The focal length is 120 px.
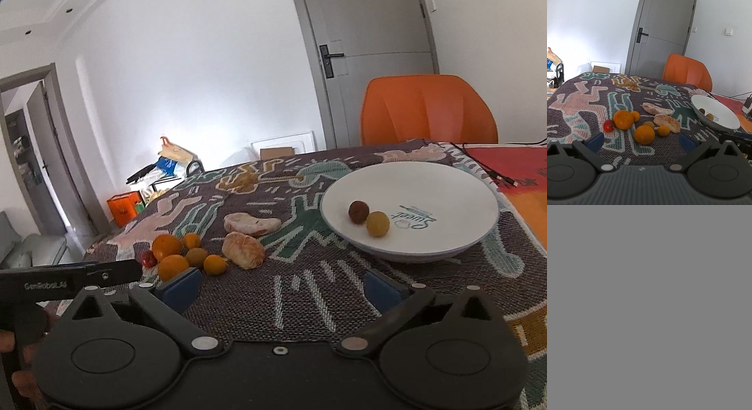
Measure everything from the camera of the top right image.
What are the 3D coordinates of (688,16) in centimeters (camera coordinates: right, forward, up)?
(64.7, 143.6, 138.4)

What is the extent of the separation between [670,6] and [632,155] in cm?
195.1

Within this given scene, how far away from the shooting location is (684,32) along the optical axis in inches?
61.96

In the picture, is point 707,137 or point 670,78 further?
point 670,78

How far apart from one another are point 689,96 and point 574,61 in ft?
5.575

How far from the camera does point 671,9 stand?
4.408 ft

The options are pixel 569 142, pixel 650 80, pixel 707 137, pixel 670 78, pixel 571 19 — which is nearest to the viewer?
pixel 569 142

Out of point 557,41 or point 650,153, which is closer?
point 650,153

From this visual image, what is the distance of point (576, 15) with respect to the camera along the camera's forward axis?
3.545ft

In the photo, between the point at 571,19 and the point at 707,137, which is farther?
the point at 571,19

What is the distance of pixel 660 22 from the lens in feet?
4.690

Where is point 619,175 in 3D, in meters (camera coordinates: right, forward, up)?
(-0.015, 0.051, -0.038)

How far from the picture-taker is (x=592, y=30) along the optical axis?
50.38 inches

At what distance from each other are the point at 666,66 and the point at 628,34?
104.2 cm

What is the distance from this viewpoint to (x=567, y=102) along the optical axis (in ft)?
0.839

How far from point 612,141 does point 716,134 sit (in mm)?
278

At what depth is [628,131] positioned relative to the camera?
9.21 inches

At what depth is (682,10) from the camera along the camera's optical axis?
4.498 ft

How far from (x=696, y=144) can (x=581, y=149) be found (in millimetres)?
98

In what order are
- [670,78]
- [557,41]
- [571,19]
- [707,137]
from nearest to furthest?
1. [707,137]
2. [670,78]
3. [571,19]
4. [557,41]

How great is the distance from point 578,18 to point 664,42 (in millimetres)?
1350

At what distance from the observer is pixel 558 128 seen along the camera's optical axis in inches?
7.10

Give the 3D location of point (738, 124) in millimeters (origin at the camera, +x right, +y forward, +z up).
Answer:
(303, 307, -70)
